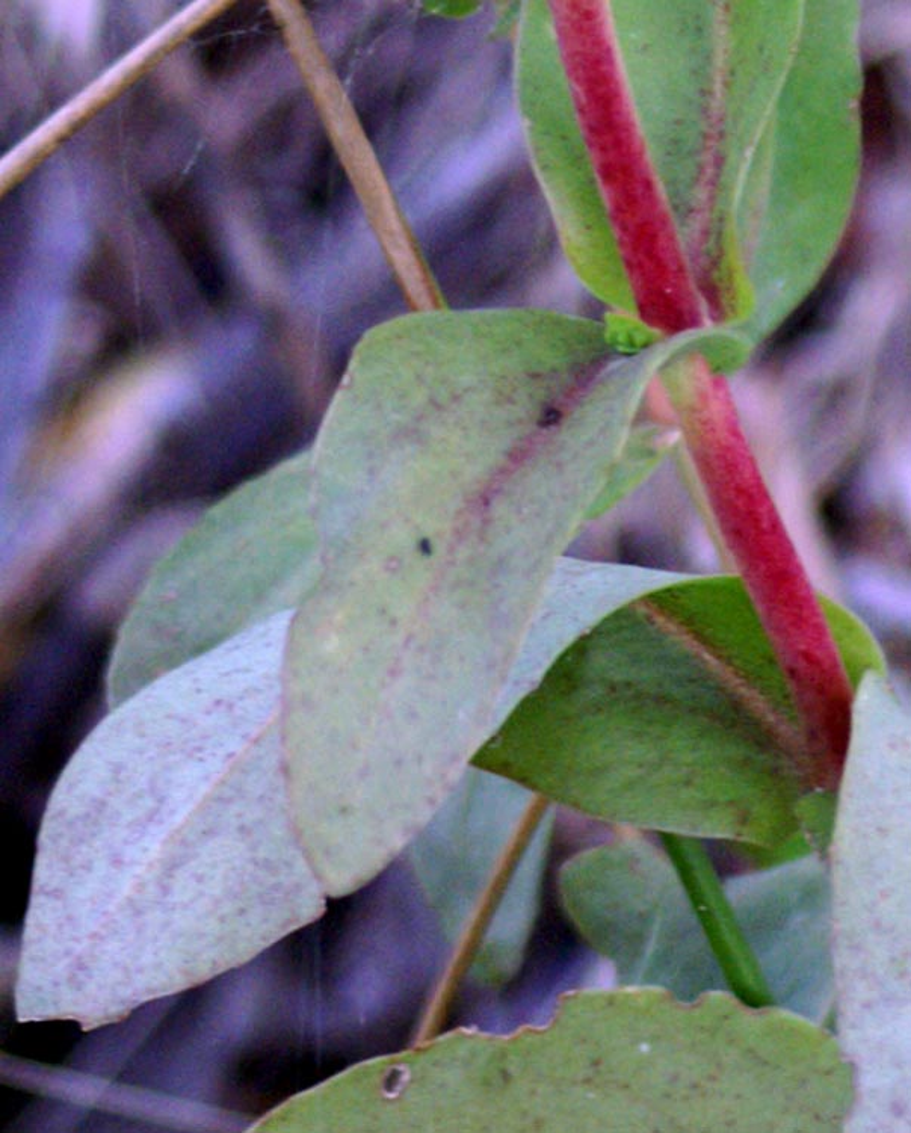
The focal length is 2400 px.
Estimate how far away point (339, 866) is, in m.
0.17
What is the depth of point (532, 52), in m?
0.21
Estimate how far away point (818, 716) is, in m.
0.20
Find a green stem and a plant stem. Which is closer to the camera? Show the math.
Green stem: pixel (718, 920), depth ~ 23.2 cm
Plant stem: pixel (766, 565), depth ~ 19.8 cm
Compare the depths: 19.8 < 23.2
Answer: plant stem
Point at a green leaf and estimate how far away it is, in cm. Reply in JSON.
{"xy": [438, 556], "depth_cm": 17.6}
